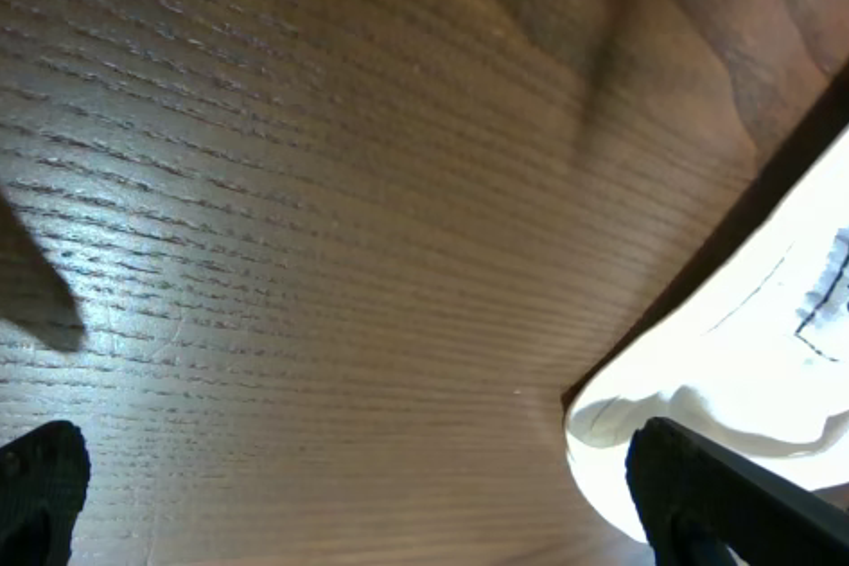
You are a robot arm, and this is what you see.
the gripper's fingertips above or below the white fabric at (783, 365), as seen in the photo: below
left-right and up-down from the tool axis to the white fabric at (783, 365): right by 5.1 inches, down by 1.5 inches
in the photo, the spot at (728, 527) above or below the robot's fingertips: below
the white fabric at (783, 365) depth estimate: 6.9 inches
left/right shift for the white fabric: right by 5.1 inches
